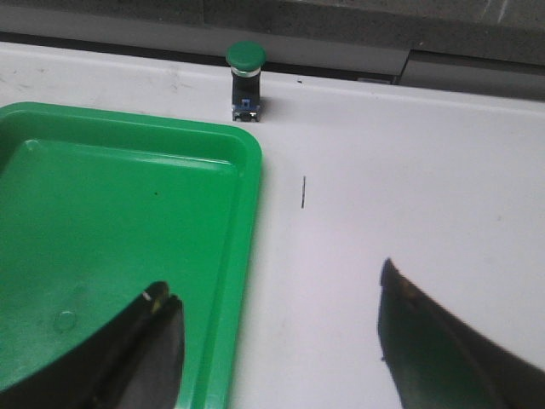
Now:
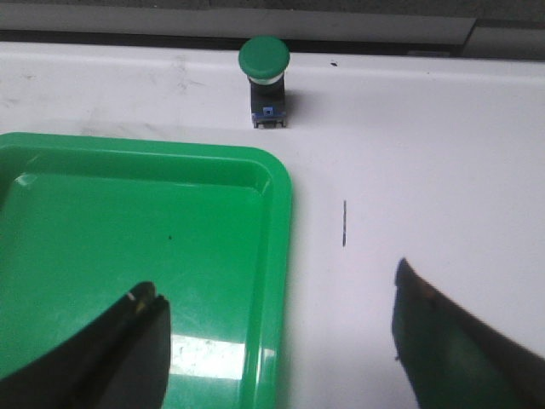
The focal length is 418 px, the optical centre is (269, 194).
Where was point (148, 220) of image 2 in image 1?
[137, 181]
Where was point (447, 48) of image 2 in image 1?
[387, 77]
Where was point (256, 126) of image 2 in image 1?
[235, 119]
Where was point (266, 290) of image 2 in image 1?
[238, 228]
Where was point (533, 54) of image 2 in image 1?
[453, 85]
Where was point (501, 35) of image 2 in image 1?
[428, 67]
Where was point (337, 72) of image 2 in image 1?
[302, 88]
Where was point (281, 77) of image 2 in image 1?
[259, 73]
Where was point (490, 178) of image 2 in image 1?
[420, 168]
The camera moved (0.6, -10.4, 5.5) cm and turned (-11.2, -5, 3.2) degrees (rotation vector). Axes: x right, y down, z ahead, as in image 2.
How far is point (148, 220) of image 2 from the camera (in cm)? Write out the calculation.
Same point in image 1: (137, 181)
Lens distortion: small
With the camera's turn undone = (137, 181) rotated by (11.2, 5, -3.2) degrees = (171, 105)
Parallax in y = 105 − 220 = -115 px
Pixels from centre = 105 − 194 = -89 px
Depth = (focal length × move down − pixels from centre × move ahead) ÷ parallax = (418 × (-10.4) − (-89) × 5.5) ÷ (-115) = (-4347.2 − (-489.5)) ÷ (-115) = -3857.7 ÷ (-115) = 33.5 cm
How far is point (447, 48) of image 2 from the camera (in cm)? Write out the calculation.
Same point in image 1: (387, 77)
Lens distortion: small
With the camera's turn undone = (387, 77) rotated by (11.2, 5, -3.2) degrees = (429, -31)
Parallax in y = -31 − 48 = -79 px
Pixels from centre = -31 − 194 = -225 px
Depth = (focal length × move down − pixels from centre × move ahead) ÷ parallax = (418 × (-10.4) − (-225) × 5.5) ÷ (-79) = (-4347.2 − (-1237.5)) ÷ (-79) = -3109.7 ÷ (-79) = 39.4 cm
